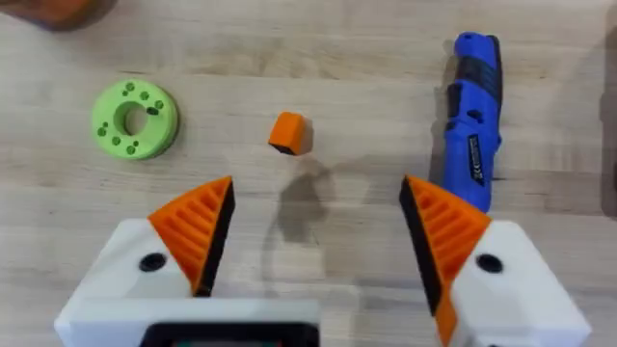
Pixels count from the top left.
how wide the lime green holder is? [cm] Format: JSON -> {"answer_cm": 9.4}
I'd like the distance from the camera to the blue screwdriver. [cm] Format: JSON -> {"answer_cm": 34.2}
